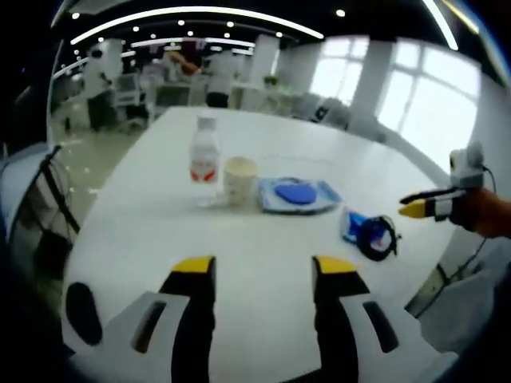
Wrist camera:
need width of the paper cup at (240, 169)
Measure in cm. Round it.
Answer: Close to 6 centimetres.
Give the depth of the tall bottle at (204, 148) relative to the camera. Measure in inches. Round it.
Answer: About 10 inches.
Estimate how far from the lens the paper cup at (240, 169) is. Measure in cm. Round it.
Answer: Maybe 32 centimetres.
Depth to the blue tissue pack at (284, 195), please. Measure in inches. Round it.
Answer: It's roughly 15 inches from the lens.
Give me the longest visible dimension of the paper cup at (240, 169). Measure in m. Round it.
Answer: I make the paper cup at (240, 169) about 0.10 metres.
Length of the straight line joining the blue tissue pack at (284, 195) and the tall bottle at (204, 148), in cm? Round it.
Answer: That's roughly 21 centimetres.
